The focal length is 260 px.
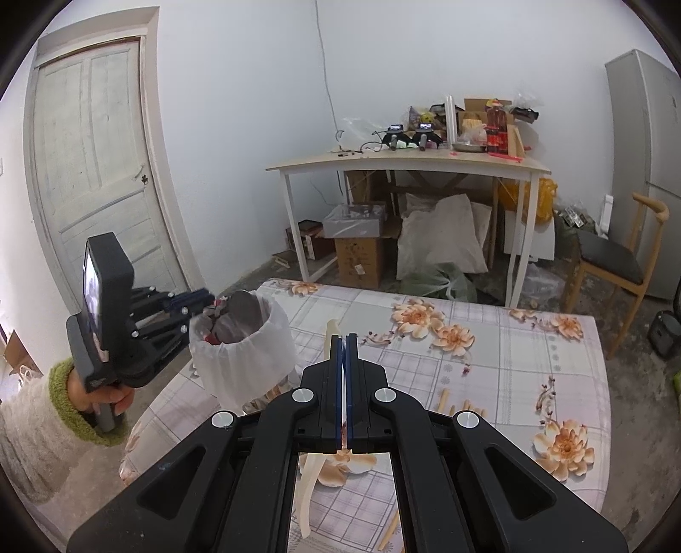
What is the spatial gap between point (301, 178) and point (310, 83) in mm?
936

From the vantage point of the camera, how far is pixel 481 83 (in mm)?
1358

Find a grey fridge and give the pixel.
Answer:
(647, 170)

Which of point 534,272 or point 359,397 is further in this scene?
point 534,272

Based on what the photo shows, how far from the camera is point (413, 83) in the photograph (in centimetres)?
162.9

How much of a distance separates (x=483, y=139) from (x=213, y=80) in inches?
66.27

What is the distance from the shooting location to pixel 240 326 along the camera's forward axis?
0.29 metres

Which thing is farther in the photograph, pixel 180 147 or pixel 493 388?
pixel 180 147

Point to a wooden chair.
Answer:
(609, 264)

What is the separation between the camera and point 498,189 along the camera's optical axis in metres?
1.39

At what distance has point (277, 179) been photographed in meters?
1.82

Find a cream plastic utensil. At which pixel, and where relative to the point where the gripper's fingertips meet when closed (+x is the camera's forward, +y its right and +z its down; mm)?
(307,489), offset (93, -46, 200)

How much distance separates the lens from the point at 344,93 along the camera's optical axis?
1976mm

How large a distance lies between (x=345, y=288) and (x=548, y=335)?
43.8cm

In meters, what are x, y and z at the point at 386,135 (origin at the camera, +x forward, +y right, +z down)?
(1.285, 0.214, -0.802)

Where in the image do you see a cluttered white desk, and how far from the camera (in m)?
[409,164], 0.843 m

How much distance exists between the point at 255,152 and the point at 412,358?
1.74 m

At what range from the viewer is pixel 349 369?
96 millimetres

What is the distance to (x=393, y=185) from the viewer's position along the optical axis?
6.660ft

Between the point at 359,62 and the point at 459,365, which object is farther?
the point at 359,62

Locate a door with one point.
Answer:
(98, 170)

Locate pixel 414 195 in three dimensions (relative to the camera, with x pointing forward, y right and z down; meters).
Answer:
(1.516, 0.410, -0.520)

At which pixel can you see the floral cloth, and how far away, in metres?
[490, 362], 0.354 metres
